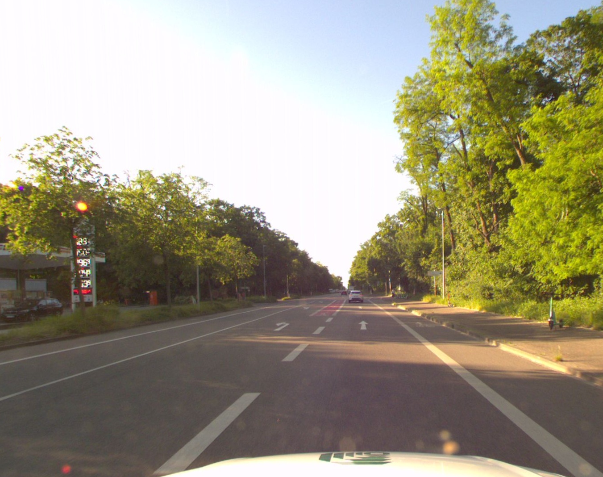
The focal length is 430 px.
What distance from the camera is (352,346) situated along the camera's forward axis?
37.8ft

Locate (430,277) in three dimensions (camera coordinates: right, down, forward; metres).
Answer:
(14.82, 4.40, 47.46)

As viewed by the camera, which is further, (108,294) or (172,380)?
(108,294)

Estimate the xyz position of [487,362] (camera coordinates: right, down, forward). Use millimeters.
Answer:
(3901, 2543, 8448)

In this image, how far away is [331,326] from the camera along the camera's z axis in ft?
59.7

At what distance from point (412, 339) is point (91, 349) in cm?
965

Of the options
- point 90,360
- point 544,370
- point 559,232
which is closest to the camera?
point 544,370

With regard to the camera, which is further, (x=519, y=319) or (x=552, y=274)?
(x=552, y=274)

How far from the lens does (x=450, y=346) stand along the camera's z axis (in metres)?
11.1

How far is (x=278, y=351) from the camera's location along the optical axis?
11001 millimetres

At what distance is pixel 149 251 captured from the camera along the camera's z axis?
3082cm

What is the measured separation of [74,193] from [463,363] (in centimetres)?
1804

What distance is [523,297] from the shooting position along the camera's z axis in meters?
22.5

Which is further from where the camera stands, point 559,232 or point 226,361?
point 559,232

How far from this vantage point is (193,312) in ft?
112

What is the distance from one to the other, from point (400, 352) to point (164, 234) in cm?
2193

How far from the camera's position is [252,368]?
28.5 feet

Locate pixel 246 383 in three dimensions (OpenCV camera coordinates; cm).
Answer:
(-91, 244, 727)

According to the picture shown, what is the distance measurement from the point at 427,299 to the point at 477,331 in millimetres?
30159

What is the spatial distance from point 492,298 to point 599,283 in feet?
46.6

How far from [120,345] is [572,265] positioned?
1577 cm

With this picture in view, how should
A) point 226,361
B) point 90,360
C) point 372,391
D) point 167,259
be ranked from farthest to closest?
point 167,259
point 90,360
point 226,361
point 372,391

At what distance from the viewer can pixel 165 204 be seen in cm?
3042
